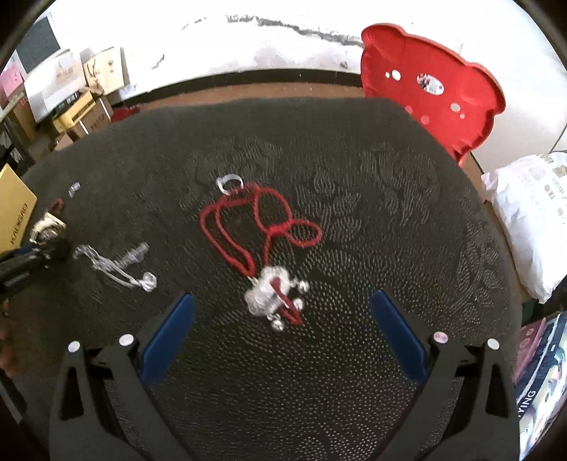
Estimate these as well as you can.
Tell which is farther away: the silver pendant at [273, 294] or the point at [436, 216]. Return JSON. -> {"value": "point at [436, 216]"}
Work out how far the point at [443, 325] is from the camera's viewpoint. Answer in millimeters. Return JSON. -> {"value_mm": 114}
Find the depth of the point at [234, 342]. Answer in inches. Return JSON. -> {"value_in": 4.6}
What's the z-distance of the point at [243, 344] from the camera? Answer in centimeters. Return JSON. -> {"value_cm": 11.6}
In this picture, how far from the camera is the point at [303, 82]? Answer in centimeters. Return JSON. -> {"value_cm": 115.3}
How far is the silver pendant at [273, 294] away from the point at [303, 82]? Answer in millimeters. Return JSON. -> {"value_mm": 1442}
